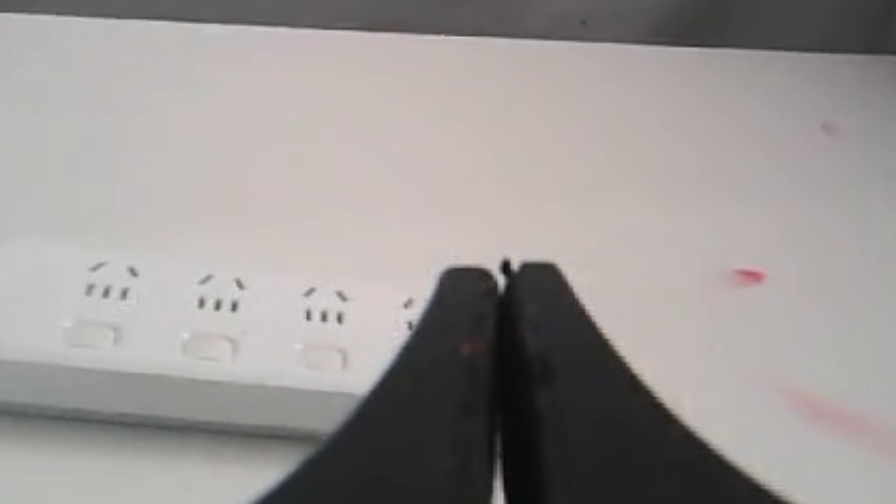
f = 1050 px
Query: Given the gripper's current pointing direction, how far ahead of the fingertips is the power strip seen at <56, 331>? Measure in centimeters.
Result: 22.2 centimeters ahead.
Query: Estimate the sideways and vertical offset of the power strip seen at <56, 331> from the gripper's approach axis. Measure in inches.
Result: Move 6.1 inches to the left and 5.3 inches down.
